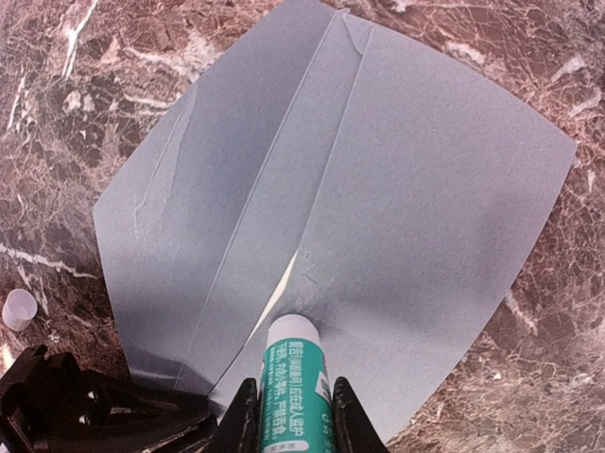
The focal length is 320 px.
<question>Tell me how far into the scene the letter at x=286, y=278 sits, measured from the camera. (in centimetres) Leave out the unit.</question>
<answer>12.9</answer>
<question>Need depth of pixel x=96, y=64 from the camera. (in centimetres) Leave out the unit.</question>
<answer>13.3</answer>
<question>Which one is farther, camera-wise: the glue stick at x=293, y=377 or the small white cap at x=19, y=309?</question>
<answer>small white cap</answer>
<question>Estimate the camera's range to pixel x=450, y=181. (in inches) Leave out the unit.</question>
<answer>4.3</answer>
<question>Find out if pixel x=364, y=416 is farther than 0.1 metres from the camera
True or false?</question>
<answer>false</answer>
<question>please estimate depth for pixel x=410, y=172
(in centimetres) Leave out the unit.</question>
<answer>11.2</answer>
